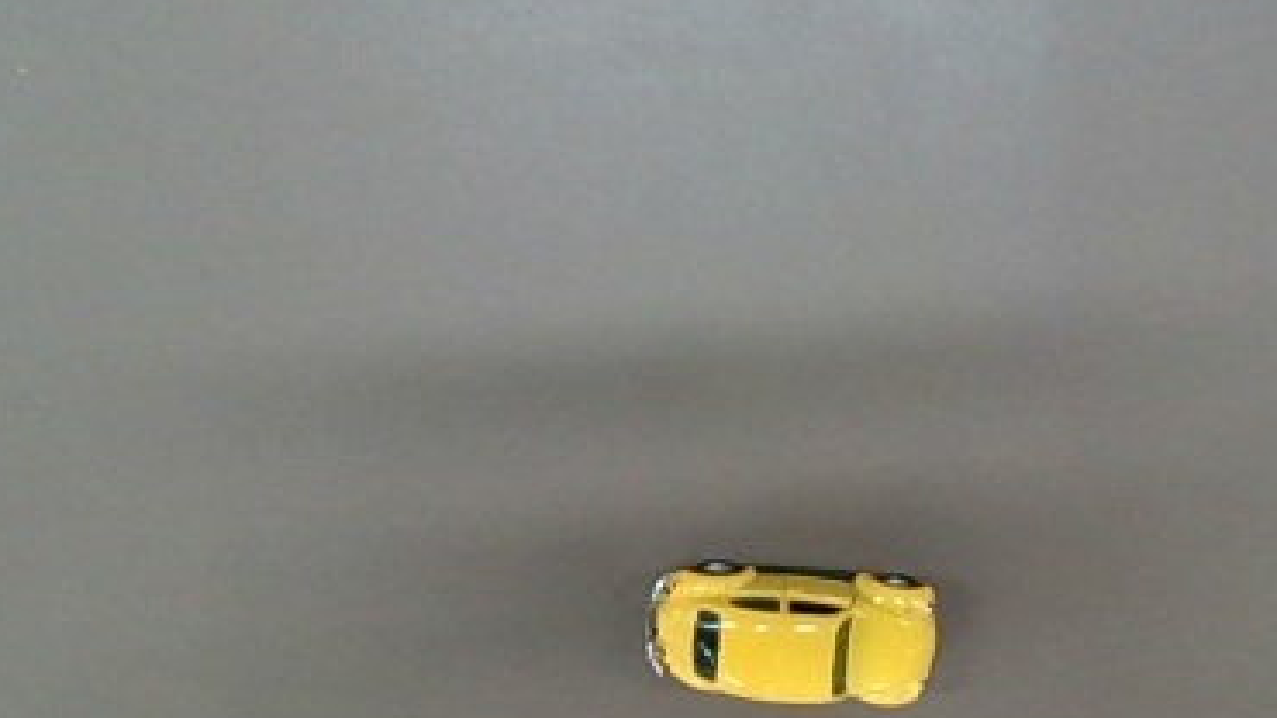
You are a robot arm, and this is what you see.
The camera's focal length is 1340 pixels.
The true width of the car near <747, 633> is 0.05 metres.
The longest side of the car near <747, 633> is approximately 0.11 metres.
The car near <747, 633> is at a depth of 0.48 metres.
